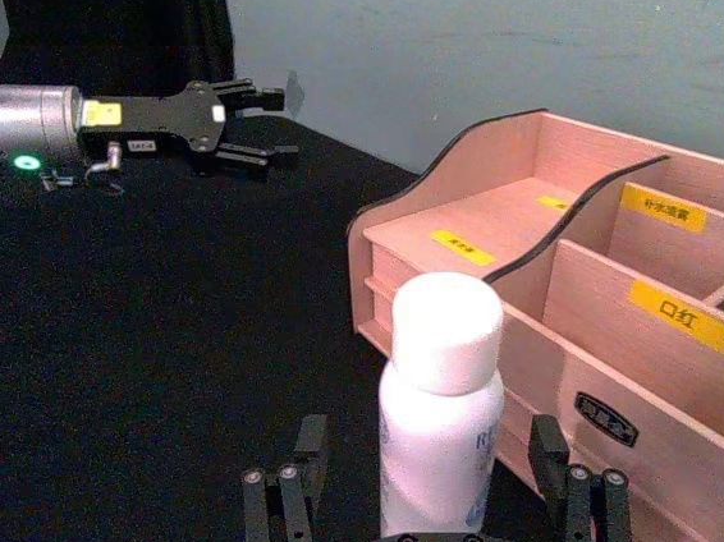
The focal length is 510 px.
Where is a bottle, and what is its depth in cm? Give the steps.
Position in the image: (438, 412)
Edge pixels: (379, 404), (503, 404)
Span in pixels = 503 - 379 = 124 px
True span ≈ 4.1 cm
Depth = focal length · true span / span in pixels = 510 · 4.1 / 124 = 16.9 cm
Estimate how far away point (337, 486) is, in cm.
26.4
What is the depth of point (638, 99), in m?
0.41
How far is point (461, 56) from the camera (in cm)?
54.2
